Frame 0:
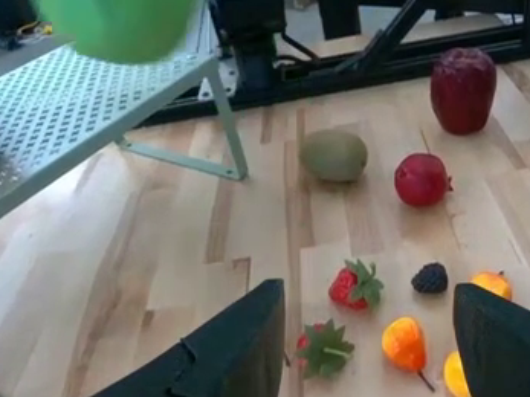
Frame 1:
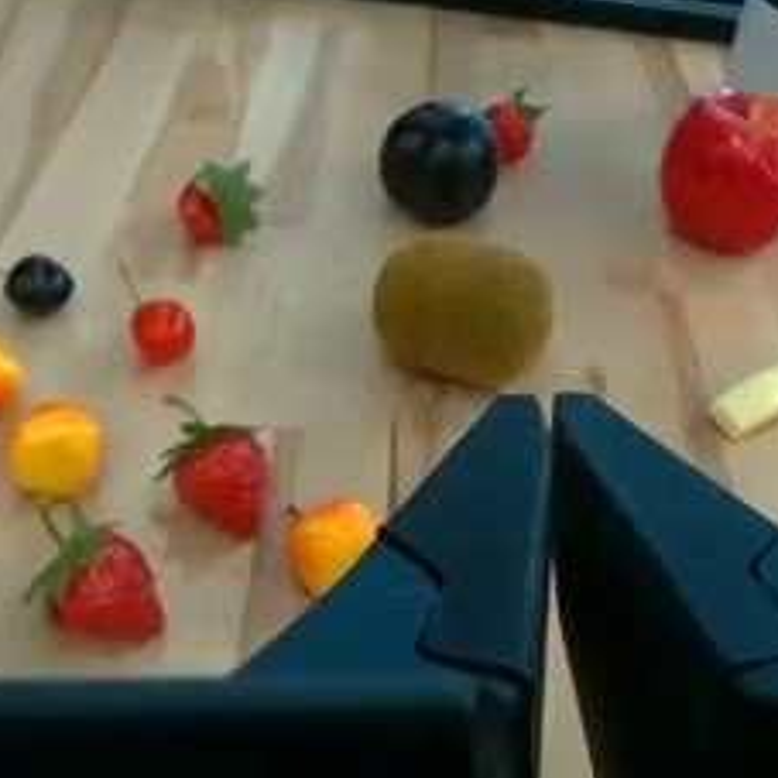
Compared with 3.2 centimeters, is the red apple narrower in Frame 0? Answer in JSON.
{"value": false}
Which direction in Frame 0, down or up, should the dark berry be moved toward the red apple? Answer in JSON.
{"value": "up"}
